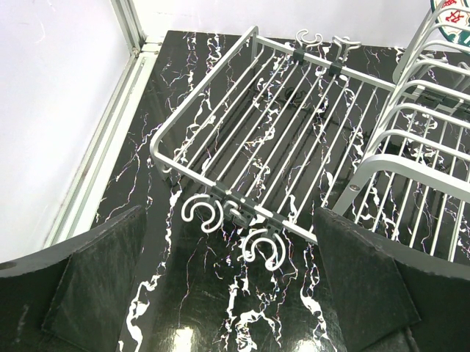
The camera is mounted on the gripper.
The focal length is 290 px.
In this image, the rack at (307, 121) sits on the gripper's right.
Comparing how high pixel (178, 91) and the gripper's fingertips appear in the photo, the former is higher.
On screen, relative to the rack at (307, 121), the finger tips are lower.
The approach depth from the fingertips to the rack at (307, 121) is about 32.3 centimetres.
